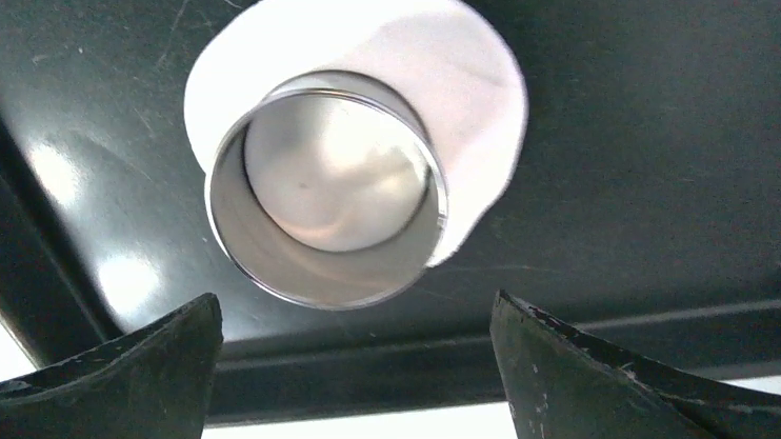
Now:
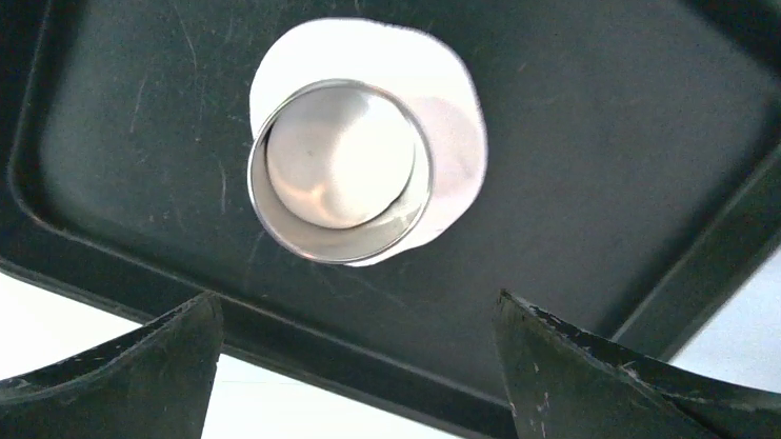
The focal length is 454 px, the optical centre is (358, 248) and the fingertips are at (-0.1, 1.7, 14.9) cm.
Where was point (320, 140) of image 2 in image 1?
[303, 166]
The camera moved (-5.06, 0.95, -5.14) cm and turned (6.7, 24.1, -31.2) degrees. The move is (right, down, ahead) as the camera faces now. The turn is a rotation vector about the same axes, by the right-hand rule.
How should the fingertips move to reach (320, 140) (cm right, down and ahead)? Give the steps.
Same point in image 1: (303, 166)
Lens distortion: small
Corrected for the turn = (303, 166) rotated by (-6.7, -24.1, 31.2) degrees = (145, 138)
Parallax in x = 145 - 320 = -175 px
Pixels from centre = 145 - 358 = -213 px
Depth = (focal length × move right - pixels from centre × move ahead) / parallax = (454 × (-5.06) - (-213) × (-5.14)) / (-175) = (-2297.24 - 1094.82) / (-175) = -3392.06 / (-175) = 19.4 cm
Right of the camera = (x - centre x) × depth / focal length = (320 - 358) × 19.4 / 454 = -1.6 cm
Down from the camera = (y - centre y) × depth / focal length = (140 - 248) × 19.4 / 454 = -4.6 cm
Offset = (right, down, depth) - fingertips = (-1.6, -4.6, 19.4) - (-0.1, 1.7, 14.9) = (-1.5, -6.3, 4.5) cm
If I closed now, would that point be between the fingertips? no
